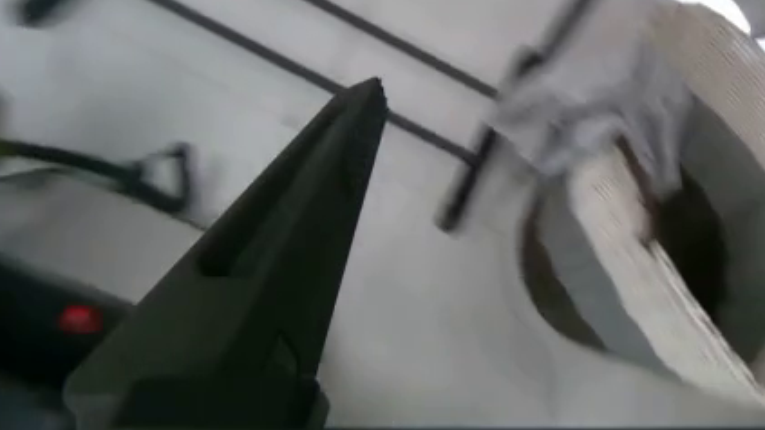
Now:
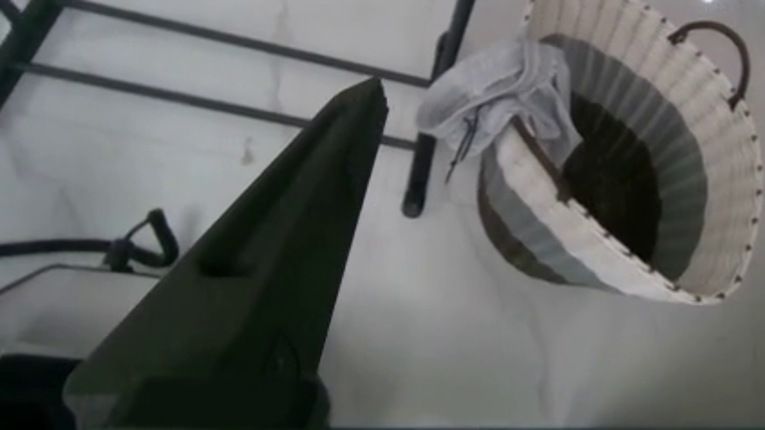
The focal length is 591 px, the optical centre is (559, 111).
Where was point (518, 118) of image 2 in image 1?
[619, 133]
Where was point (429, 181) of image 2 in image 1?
[474, 196]
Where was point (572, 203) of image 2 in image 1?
[658, 251]
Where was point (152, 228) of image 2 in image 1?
[172, 165]
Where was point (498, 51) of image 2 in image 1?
[611, 58]
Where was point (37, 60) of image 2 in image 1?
out of view
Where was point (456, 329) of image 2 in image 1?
[462, 371]
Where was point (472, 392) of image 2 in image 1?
out of view
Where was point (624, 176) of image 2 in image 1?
[687, 247]
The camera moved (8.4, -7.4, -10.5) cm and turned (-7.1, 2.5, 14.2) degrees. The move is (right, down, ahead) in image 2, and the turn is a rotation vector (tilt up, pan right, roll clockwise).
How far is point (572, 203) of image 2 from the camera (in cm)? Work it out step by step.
Same point in image 1: (658, 251)
Lens distortion: small
Without the rotation = (658, 251) rotated by (7.1, -2.5, -14.2) degrees = (652, 151)
Disparity in x = 652 - 572 = 80 px
Pixels from centre = 652 - 559 = 93 px
Depth = (focal length * move right - pixels from centre * move ahead) / disparity = (591 * 8.4 - 93 * (-10.5)) / 80 = (4964.4 - (-976.5)) / 80 = 5940.9 / 80 = 74.3 cm
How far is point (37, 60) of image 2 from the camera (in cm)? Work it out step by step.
Same point in image 1: out of view, so can't triangulate
Depth by eye ≈ 103.7 cm
